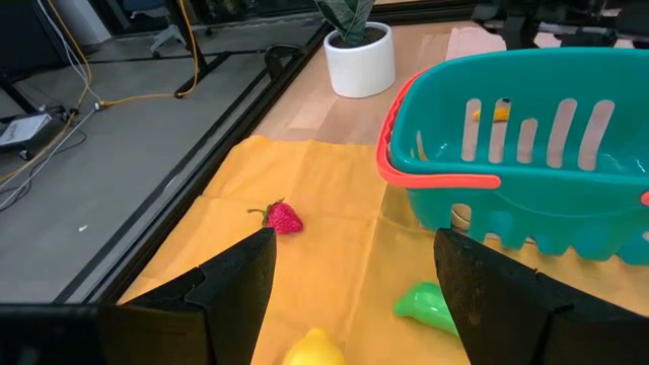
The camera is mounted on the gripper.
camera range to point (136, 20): 3510 millimetres
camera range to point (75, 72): 3631 millimetres
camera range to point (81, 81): 3368 millimetres
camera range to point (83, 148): 2312 millimetres
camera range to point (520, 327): 67 millimetres
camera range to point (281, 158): 399 millimetres
